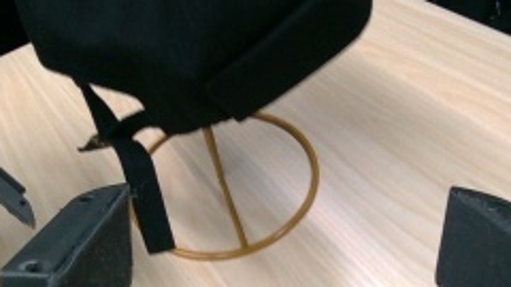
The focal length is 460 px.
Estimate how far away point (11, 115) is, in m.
0.493
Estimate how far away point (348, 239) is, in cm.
33.2
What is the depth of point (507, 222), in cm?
7.8
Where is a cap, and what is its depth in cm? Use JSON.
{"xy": [182, 11], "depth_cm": 18.9}
